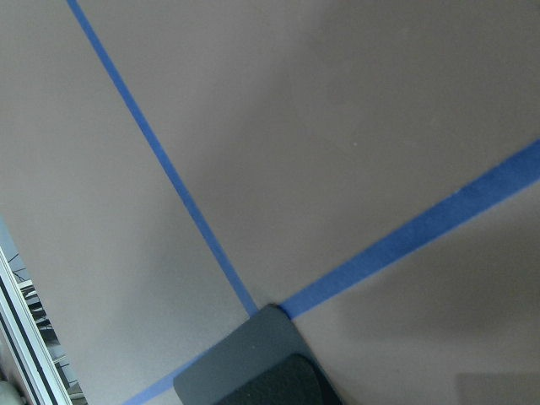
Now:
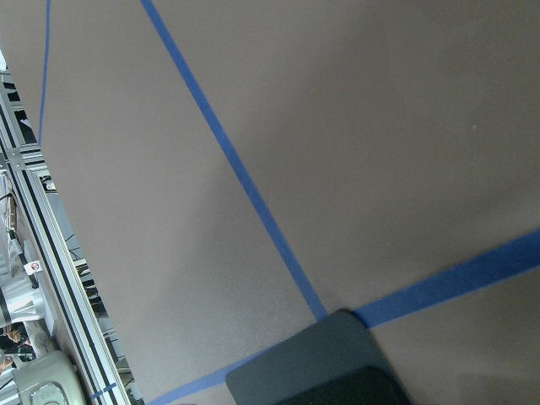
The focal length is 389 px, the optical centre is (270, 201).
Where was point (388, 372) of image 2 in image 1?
[309, 356]
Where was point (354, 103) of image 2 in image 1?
[268, 124]
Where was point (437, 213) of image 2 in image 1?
[335, 214]
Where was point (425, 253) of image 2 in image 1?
[329, 249]
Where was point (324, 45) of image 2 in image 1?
[241, 75]
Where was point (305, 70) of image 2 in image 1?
[227, 96]
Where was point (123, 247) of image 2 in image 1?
[70, 264]
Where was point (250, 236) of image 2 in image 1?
[189, 244]
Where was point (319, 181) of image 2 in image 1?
[244, 192]
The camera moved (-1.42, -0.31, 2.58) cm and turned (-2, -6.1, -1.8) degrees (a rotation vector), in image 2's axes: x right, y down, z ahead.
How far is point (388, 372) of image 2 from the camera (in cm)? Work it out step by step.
In image 1: (309, 356)
Lens distortion: small
Without the rotation = (309, 356) rotated by (2, 6.1, 1.8) degrees = (346, 345)
Parallax in x = 346 - 388 = -42 px
Pixels from centre = 346 - 270 = 76 px
Depth = (focal length * move right - pixels from centre * move ahead) / parallax = (389 * (-1.42) - 76 * 2.58) / (-42) = (-552.38 - 196.08) / (-42) = -748.46 / (-42) = 17.8 cm
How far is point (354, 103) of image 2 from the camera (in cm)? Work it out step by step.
In image 1: (268, 124)
Lens distortion: small
Without the rotation = (268, 124) rotated by (2, 6.1, 1.8) degrees = (312, 110)
Parallax in x = 312 - 354 = -42 px
Pixels from centre = 312 - 270 = 42 px
Depth = (focal length * move right - pixels from centre * move ahead) / parallax = (389 * (-1.42) - 42 * 2.58) / (-42) = (-552.38 - 108.36) / (-42) = -660.74 / (-42) = 15.7 cm
